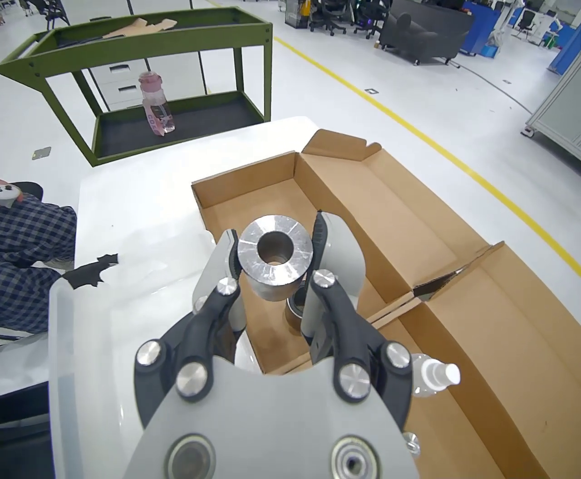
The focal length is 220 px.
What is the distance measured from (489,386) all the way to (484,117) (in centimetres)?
274.5

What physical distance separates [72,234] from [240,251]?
28.37 inches

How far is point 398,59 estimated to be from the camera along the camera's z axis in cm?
272.3

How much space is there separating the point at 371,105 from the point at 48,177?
2.521 metres

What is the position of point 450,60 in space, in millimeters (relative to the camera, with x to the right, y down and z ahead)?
(2309, -2302, 2714)

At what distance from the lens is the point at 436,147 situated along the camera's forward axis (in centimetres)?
159.5

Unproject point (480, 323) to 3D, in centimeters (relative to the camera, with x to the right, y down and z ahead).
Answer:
(26.6, 12.6, 26.7)

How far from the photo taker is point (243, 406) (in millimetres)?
52

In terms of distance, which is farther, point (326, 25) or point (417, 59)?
point (326, 25)

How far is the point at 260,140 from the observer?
55.0cm

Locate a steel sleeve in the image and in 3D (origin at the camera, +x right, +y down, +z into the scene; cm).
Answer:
[272,274], at (-0.5, 2.3, 10.8)

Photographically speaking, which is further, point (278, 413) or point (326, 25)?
point (326, 25)

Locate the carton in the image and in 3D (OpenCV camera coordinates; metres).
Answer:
(254, 206), at (-0.055, -0.043, 0.427)

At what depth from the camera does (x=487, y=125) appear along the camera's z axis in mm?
1840

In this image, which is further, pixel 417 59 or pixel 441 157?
pixel 417 59

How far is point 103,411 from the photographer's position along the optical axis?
0.809ft

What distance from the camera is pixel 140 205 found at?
43.3cm

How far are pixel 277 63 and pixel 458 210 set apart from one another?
243.8 centimetres

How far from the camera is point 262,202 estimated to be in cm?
43.3
